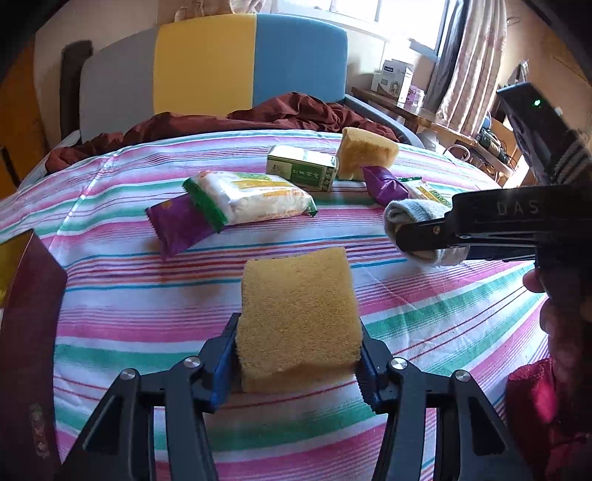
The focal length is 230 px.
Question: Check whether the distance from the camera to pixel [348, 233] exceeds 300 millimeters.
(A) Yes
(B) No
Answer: (B) No

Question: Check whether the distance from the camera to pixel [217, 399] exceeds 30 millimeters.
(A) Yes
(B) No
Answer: (A) Yes

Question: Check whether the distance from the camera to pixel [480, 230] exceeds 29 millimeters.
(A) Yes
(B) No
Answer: (A) Yes

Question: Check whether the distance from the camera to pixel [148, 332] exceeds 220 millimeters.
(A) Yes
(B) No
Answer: (B) No

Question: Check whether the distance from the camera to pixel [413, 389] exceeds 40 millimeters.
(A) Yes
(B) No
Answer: (A) Yes

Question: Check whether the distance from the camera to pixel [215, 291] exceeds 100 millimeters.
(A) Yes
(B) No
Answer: (A) Yes

